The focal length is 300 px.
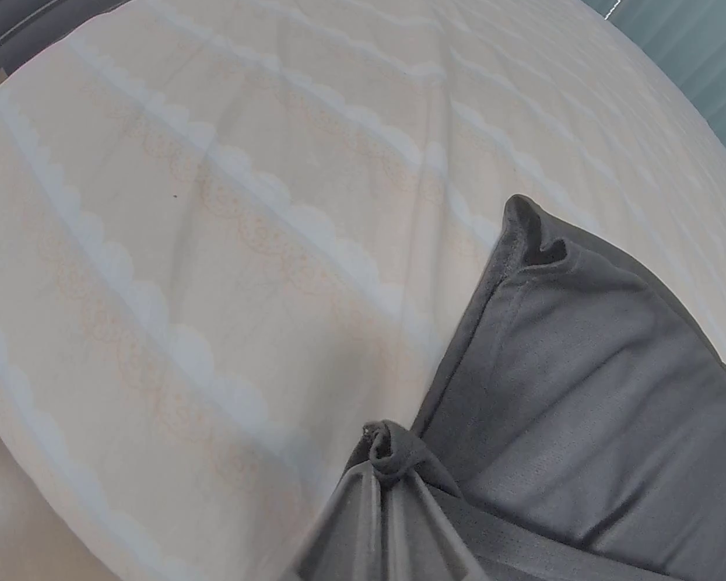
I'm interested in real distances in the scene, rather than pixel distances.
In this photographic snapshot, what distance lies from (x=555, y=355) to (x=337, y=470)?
118mm

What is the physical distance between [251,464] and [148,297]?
0.082 m

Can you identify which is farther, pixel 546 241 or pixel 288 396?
pixel 546 241

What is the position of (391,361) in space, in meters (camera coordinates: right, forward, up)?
(0.012, 0.127, -0.031)

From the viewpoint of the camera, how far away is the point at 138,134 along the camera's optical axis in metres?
0.144

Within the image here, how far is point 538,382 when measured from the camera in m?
0.128

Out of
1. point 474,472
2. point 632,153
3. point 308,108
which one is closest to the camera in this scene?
point 474,472

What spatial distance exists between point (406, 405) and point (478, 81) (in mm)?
253

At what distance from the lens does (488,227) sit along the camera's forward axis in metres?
0.162

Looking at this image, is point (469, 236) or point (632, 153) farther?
point (632, 153)

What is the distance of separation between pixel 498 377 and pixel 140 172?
0.680ft

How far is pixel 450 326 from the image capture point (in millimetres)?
138

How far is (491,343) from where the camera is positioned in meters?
0.132

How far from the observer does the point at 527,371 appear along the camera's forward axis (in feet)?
0.422

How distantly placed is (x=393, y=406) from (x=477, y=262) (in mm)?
86

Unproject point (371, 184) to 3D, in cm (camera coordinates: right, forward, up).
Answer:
(0.4, 15.7, 5.6)

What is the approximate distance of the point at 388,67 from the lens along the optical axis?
0.655ft

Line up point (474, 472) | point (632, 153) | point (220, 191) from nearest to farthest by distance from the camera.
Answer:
point (474, 472), point (220, 191), point (632, 153)

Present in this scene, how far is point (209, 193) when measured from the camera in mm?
139

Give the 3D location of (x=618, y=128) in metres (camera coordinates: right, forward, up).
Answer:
(0.282, 0.250, 0.190)

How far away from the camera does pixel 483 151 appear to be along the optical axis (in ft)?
0.598

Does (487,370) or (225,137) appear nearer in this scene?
(487,370)

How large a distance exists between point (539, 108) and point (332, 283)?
245 millimetres
